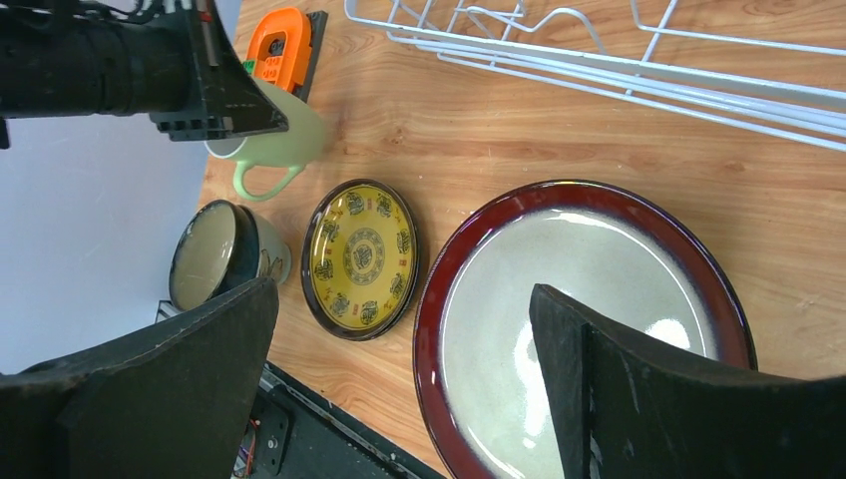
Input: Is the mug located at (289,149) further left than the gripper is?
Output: yes
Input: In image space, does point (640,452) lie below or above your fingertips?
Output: below
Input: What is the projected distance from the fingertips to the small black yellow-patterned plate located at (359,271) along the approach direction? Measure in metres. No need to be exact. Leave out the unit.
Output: 0.16
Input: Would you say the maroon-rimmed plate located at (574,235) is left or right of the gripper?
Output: right
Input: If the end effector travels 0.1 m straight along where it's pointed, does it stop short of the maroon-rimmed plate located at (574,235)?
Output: no
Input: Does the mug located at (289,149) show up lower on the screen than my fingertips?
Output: no
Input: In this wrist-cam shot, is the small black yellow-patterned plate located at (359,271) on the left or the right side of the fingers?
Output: left
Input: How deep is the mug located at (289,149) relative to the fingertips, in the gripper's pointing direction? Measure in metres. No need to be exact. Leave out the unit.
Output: 0.25
